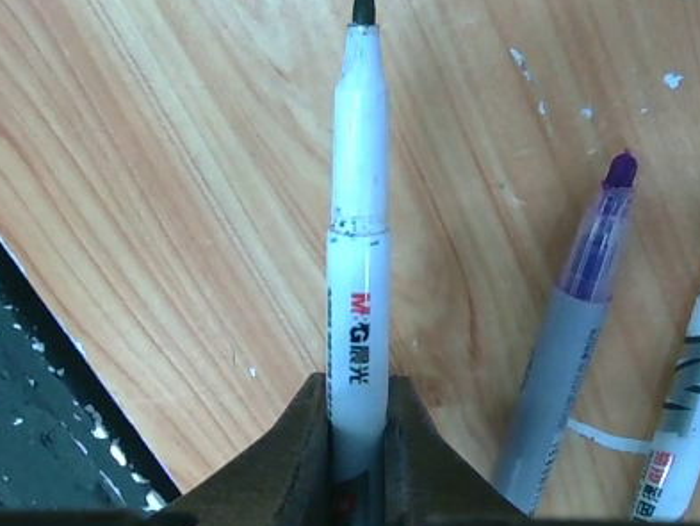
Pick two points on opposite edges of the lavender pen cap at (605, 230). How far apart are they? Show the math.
Real size ≈ 2.6 cm
Edge pixels: (581, 297), (633, 157)
Apparent size = √((633 − 581)² + (297 − 157)²) = 149 px
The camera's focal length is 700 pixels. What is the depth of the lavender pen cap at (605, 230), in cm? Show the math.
Depth = focal length × real size / apparent size = 700 × 2.6 / 149 = 12.2 cm
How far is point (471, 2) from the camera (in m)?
0.116
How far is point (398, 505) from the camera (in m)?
0.082
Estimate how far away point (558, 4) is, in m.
0.114
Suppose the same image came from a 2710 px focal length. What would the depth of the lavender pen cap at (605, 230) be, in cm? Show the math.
Depth = focal length × real size / apparent size = 2710 × 2.6 / 149 = 47.3 cm
